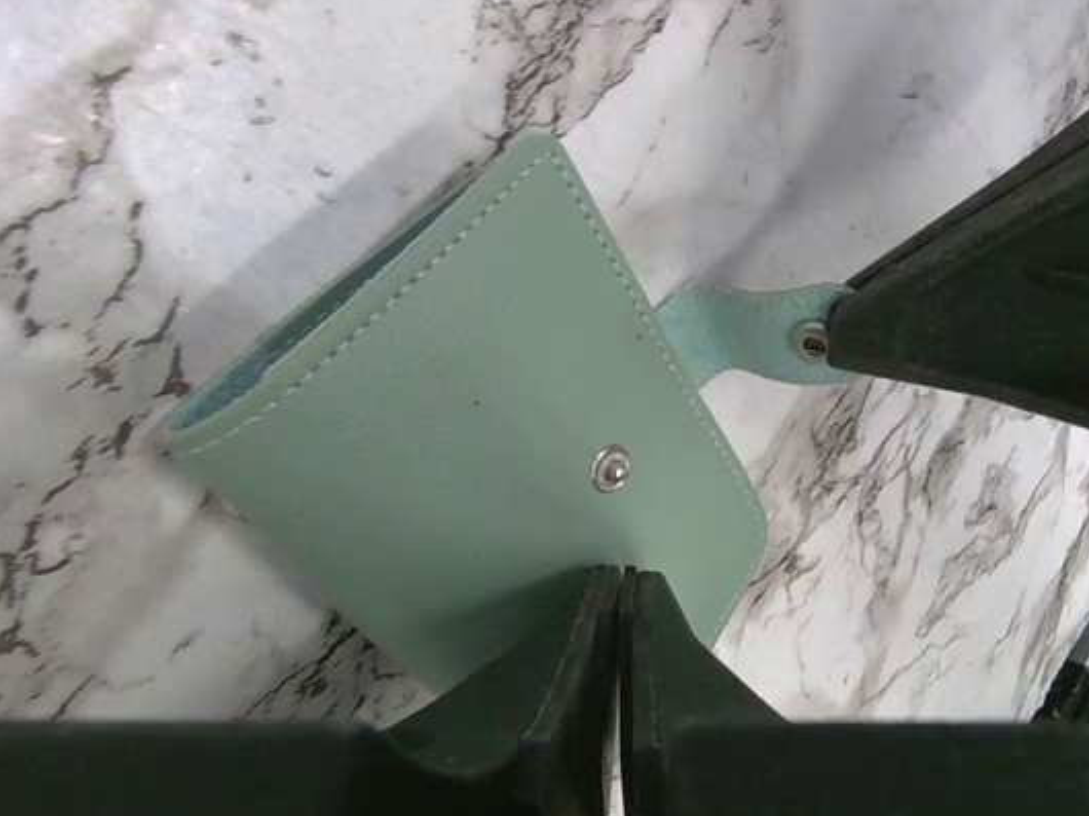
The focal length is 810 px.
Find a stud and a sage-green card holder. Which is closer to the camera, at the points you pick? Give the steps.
Stud: at (611, 471), depth ≈ 14.4 cm
Sage-green card holder: at (446, 438), depth ≈ 12.1 cm
Comparison: 12.1 < 14.4
Answer: sage-green card holder
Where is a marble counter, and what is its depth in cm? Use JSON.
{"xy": [241, 107], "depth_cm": 11.5}
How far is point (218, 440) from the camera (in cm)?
10.6
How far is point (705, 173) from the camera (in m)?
0.171
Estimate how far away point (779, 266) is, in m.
0.191
